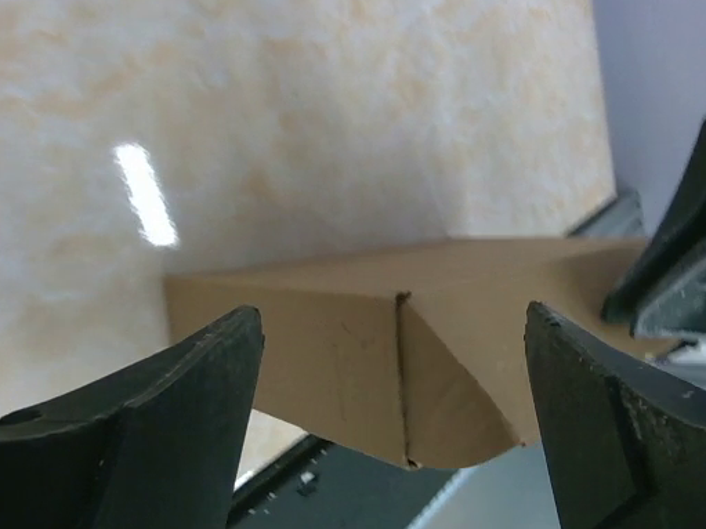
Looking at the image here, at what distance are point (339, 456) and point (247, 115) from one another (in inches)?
9.91

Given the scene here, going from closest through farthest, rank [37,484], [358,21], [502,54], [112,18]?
1. [37,484]
2. [112,18]
3. [358,21]
4. [502,54]

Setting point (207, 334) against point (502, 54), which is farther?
point (502, 54)

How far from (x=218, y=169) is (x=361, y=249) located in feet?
0.422

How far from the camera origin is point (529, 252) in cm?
28.2

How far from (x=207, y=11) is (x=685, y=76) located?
0.632 m

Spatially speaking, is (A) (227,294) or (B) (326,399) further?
(A) (227,294)

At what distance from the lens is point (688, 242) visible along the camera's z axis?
0.232 meters

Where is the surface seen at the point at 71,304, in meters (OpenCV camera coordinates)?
(-0.142, 0.020, 0.282)

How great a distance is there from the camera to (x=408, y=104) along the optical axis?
0.442m

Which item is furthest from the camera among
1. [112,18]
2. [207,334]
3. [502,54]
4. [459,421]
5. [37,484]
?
[502,54]

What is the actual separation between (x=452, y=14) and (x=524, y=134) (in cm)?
15.7

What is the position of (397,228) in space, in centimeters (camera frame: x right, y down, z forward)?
(3.7, -2.9, 44.0)

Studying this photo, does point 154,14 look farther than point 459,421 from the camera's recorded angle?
Yes

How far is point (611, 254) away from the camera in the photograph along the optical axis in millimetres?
266

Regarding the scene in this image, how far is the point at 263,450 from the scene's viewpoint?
1.196ft

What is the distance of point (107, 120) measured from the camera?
11.34 inches

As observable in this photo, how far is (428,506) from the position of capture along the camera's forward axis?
18.66 inches

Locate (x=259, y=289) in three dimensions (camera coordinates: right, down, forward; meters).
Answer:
(-0.040, 0.011, 0.237)

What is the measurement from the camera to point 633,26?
687 millimetres

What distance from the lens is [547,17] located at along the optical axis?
0.589m

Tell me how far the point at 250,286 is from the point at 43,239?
0.112 meters

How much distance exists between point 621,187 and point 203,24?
2.237 feet
